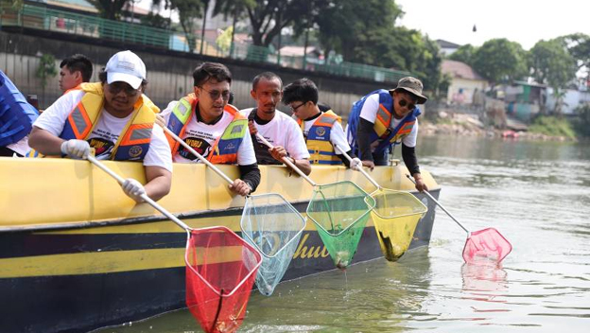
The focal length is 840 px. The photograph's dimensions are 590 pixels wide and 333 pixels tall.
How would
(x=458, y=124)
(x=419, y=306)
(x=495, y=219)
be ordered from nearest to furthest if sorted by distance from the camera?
1. (x=419, y=306)
2. (x=495, y=219)
3. (x=458, y=124)

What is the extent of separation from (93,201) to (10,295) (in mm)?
745

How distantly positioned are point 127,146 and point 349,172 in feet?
11.2

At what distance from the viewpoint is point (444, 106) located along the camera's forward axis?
73750 millimetres

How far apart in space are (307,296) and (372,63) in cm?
5040

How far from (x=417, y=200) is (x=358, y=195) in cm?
78

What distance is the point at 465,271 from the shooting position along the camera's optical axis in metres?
8.74

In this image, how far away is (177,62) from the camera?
39469 millimetres

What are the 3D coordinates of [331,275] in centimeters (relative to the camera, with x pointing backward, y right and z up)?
(-784, 34, -102)

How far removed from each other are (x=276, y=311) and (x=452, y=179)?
1515cm

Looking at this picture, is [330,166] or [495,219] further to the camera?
[495,219]

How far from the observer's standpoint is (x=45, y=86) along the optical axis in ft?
106

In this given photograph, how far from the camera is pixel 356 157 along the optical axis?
912 cm

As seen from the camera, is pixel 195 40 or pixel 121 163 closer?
pixel 121 163

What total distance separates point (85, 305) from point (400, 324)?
2.48 metres

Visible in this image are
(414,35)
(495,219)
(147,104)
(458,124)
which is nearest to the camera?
(147,104)

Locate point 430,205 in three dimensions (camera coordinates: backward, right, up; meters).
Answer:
(-9.91, 1.60, -0.46)

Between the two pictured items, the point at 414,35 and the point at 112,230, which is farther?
the point at 414,35

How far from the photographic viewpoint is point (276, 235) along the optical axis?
6.34m

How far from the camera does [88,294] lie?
5000mm

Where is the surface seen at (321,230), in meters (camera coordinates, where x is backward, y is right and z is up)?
(-6.90, 0.21, -0.52)

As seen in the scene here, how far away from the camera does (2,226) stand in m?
4.45

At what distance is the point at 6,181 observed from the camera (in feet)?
15.0
